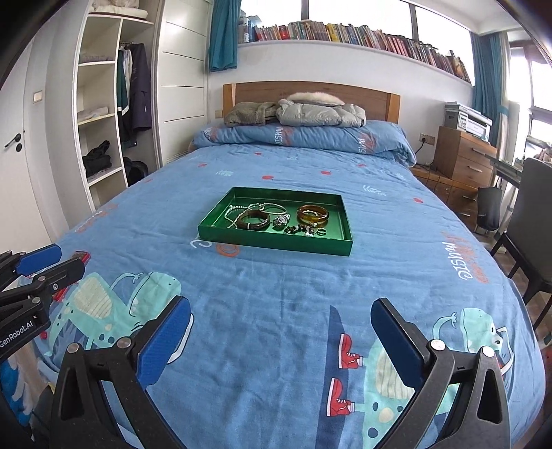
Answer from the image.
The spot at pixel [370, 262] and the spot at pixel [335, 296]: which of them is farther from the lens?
The spot at pixel [370, 262].
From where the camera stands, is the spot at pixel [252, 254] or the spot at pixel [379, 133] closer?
Should be the spot at pixel [252, 254].
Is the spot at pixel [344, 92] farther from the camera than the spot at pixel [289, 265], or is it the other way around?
The spot at pixel [344, 92].
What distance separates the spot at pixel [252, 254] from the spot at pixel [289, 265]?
About 7.2 cm, straight-line.
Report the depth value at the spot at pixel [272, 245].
39.2 cm or so.
